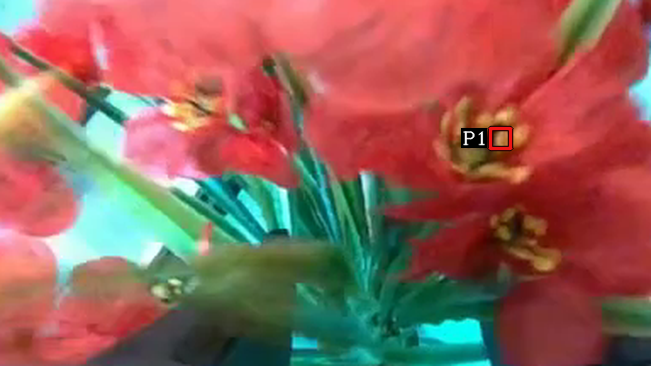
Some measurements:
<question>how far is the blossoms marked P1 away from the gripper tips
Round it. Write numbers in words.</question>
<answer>Four centimetres</answer>
